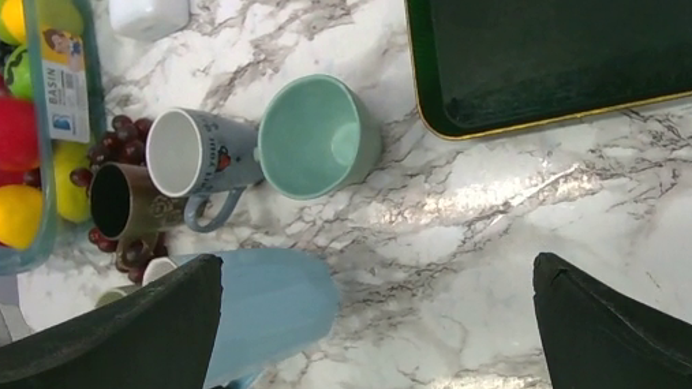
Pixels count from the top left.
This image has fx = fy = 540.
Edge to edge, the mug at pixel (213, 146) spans 9.1 centimeters.
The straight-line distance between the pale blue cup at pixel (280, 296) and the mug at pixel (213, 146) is 13.6 centimeters.
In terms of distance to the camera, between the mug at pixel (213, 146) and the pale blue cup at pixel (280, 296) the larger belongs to the mug.
